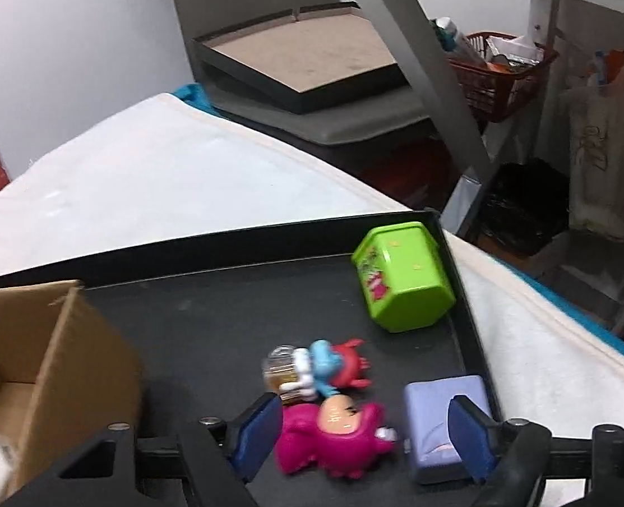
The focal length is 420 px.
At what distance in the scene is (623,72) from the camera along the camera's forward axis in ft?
1.200

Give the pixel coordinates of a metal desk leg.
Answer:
[427, 71]

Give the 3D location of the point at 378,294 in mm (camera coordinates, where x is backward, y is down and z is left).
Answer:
(-231, 23, -37)

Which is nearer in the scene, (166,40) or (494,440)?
(494,440)

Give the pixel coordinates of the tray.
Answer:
(218,313)

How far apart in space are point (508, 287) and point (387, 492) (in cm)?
15.1

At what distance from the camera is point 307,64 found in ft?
2.115

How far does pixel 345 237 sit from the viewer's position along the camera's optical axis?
291 millimetres

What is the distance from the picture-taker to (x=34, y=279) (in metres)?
0.307

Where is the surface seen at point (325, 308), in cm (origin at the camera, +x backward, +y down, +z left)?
(-26.9, 3.5, -0.9)

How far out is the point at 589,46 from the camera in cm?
49.1

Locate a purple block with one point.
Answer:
(437, 419)

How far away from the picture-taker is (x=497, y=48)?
0.550 m

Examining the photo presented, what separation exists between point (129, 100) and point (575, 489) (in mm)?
1682

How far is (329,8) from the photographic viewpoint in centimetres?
81.3

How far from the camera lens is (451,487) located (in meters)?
0.174

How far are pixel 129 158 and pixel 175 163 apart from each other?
0.307 ft

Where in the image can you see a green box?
(403, 279)

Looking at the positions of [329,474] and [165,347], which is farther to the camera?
[165,347]

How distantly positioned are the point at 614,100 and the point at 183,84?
60.83 inches

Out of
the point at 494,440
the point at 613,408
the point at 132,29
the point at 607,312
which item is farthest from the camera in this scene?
the point at 132,29
